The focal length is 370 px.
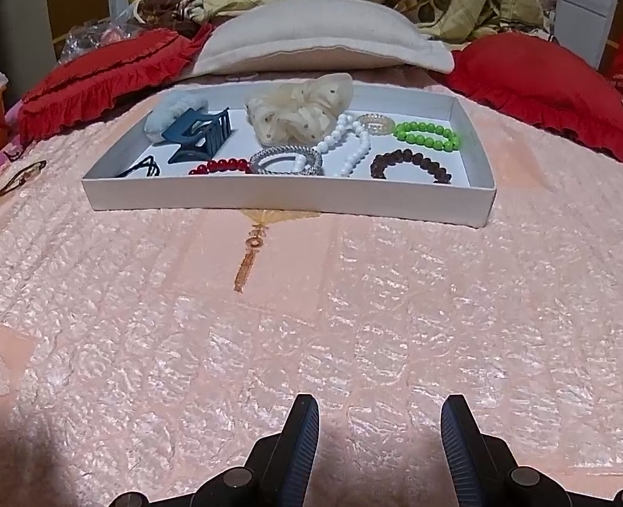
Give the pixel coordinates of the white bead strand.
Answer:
[352, 142]

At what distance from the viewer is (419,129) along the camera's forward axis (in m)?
0.368

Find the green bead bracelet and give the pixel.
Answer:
(426, 135)

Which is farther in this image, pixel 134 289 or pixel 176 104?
pixel 176 104

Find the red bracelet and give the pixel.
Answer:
[221,166]

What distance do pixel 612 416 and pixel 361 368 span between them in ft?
0.472

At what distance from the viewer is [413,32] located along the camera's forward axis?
1.493 ft

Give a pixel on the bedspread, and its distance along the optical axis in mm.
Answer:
(370, 317), 199 mm

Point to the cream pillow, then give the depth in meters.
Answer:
(321, 38), 0.467 meters

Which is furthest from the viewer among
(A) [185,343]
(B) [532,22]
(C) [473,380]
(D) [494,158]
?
(B) [532,22]

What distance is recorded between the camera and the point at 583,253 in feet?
0.762

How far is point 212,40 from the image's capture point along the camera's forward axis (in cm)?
50.2

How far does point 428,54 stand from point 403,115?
0.436 ft

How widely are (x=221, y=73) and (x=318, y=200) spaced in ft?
1.300

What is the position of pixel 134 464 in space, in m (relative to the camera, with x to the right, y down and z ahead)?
(-0.089, 0.094, 0.143)

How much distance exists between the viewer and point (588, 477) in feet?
0.384

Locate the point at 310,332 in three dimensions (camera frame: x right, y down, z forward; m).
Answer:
(-0.001, 0.041, 0.194)

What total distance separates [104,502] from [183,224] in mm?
194

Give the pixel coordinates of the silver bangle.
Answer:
(287, 163)

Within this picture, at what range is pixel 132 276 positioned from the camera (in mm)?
233

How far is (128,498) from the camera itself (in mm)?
65

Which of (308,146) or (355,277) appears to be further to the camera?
(308,146)

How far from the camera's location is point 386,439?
148 mm
